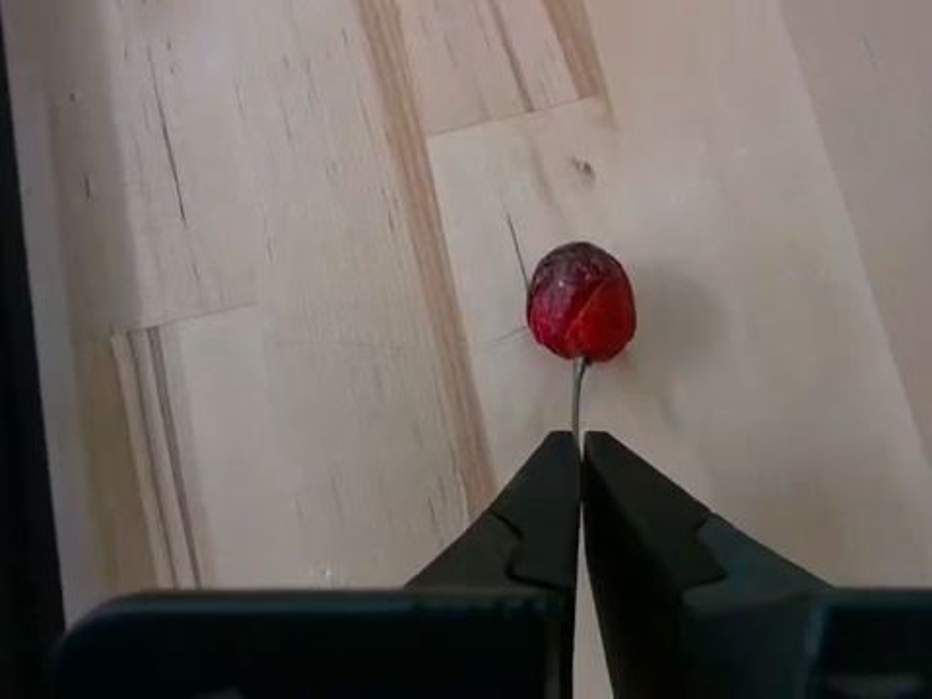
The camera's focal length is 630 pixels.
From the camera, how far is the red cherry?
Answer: ~4.7 in.
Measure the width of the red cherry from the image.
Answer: ~0.8 in.
